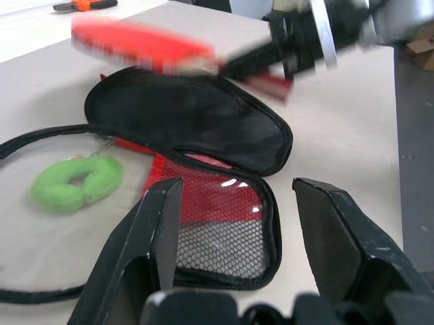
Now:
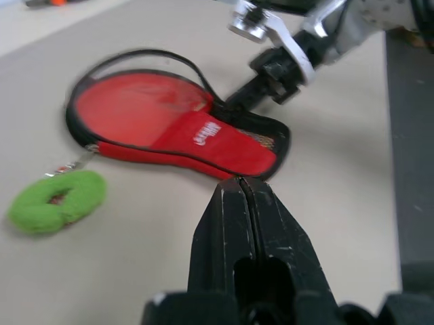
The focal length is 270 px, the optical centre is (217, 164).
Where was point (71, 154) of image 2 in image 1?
[87, 143]
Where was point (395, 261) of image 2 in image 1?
hidden
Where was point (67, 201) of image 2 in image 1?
[87, 183]
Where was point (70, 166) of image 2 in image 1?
[87, 154]
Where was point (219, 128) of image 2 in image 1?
moved
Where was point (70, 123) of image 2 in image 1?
[90, 116]
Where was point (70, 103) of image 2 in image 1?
[91, 98]
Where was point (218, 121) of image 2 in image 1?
moved
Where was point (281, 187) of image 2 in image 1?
[283, 184]
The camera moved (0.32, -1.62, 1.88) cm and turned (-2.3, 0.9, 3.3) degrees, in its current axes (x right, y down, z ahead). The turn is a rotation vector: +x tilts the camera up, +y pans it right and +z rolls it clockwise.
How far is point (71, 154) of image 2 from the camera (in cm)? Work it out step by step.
Same point in image 1: (87, 143)
Lens distortion: small
Without the rotation = (87, 143) rotated by (2.3, -0.9, -3.3) degrees = (80, 140)
Parallax in y = 140 - 154 = -14 px
Pixels from centre = 140 - 164 = -24 px
Depth = (focal length × move down - pixels from centre × move ahead) / parallax = (270 × (-1.62) - (-24) × 1.88) / (-14) = (-437.4 - (-45.12)) / (-14) = -392.28 / (-14) = 28.0 cm
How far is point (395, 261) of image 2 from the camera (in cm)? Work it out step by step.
Same point in image 1: hidden, so can't triangulate
Depth ≈ 21.8 cm
